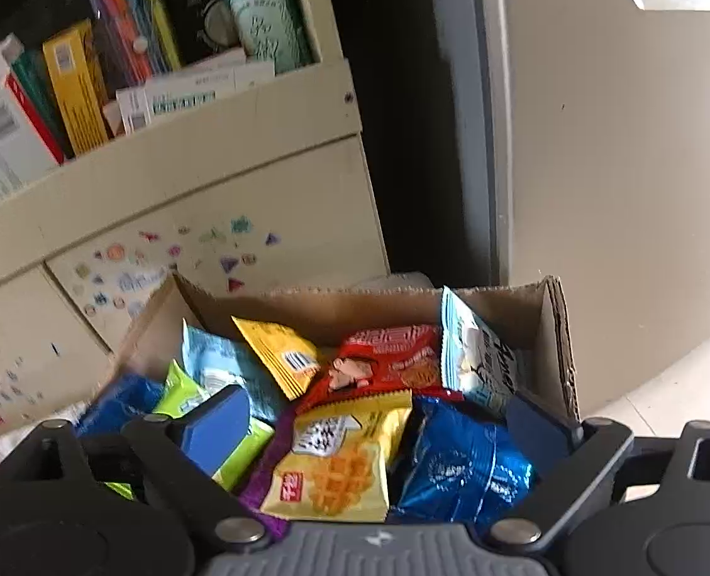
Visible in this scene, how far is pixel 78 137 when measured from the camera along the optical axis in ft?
0.962

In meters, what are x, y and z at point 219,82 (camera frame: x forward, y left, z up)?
(0.292, 0.095, 0.141)

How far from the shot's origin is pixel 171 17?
0.307 m

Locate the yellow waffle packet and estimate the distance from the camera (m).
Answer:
[337, 473], 0.203 m

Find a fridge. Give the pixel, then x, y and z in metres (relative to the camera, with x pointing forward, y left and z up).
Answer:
(645, 140), at (0.276, -0.206, 0.106)

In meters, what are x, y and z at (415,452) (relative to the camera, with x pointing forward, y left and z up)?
(0.206, -0.027, -0.076)

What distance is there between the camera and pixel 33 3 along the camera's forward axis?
0.256 m

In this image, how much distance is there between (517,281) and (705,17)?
252 mm

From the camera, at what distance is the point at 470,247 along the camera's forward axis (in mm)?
436

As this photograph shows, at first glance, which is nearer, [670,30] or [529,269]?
[670,30]

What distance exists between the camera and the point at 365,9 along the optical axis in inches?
14.95

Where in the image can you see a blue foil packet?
(456, 467)

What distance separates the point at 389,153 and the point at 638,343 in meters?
0.355

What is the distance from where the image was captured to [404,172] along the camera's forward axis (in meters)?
0.458

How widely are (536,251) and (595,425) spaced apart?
251 millimetres

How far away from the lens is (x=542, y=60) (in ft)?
0.734

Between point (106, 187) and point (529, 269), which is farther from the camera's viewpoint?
point (529, 269)

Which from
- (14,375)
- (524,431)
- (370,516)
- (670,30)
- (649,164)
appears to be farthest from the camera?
(14,375)

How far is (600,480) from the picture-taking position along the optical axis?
6.6 centimetres

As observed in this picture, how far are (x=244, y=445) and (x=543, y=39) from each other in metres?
0.277

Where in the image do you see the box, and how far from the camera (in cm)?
[557, 335], 24.1 cm
